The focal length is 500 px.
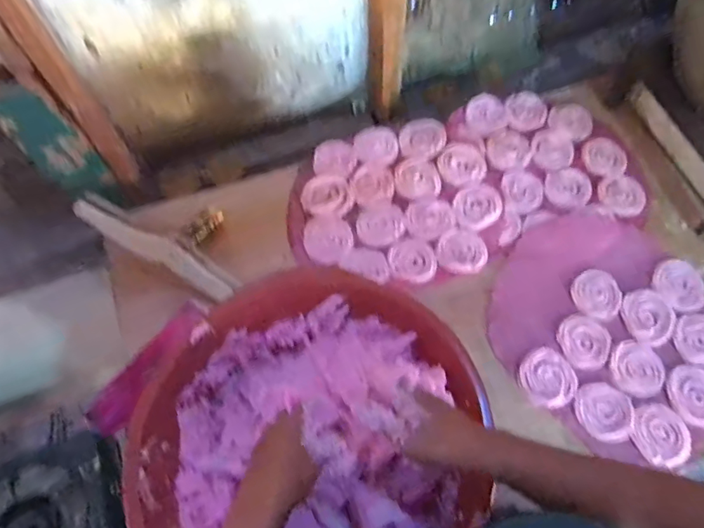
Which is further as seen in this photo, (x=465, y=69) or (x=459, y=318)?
(x=465, y=69)

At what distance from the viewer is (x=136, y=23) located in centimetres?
71.4

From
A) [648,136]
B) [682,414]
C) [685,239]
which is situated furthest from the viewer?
[648,136]

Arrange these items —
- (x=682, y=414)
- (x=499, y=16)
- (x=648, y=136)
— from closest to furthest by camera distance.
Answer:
(x=682, y=414)
(x=648, y=136)
(x=499, y=16)

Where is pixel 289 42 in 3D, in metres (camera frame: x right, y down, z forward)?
(-0.100, -0.364, 0.829)

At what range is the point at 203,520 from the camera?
1.757 feet

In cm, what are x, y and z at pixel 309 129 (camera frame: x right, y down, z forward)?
(-8.5, -27.4, 102.7)

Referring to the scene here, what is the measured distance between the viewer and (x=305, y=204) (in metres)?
0.81

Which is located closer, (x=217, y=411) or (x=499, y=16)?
(x=217, y=411)

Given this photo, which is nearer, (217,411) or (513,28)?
(217,411)

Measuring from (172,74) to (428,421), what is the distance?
0.67 meters

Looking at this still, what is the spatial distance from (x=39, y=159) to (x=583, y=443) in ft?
2.85

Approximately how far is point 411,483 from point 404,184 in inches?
18.35

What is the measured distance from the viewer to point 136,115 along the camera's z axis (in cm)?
83.4

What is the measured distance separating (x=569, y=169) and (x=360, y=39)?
422 mm

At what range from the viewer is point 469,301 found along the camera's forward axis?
0.73 metres

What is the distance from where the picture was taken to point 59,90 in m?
0.69

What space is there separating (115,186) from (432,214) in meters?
0.53

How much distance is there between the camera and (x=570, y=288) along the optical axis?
0.73 metres

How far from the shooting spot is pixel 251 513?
44.3cm

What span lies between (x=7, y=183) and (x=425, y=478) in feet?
2.71

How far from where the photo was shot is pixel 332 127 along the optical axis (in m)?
1.03

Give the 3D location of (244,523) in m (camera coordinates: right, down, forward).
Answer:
(-0.091, 0.223, 0.437)
